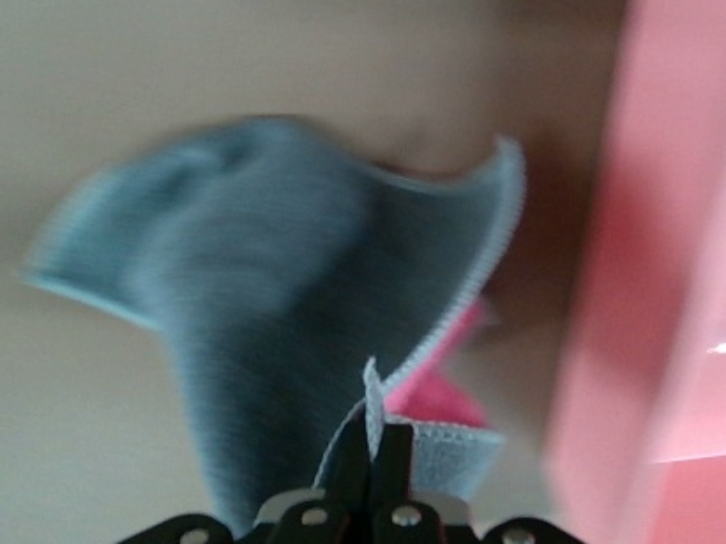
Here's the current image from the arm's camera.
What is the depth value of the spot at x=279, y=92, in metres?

0.265 metres

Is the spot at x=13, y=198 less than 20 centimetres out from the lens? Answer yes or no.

no

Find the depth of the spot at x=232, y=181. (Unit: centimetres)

27.0 centimetres

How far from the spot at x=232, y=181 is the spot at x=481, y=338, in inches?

5.8 inches

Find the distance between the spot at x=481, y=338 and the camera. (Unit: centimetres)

34.2 centimetres

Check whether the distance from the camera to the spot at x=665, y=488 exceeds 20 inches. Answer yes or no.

no

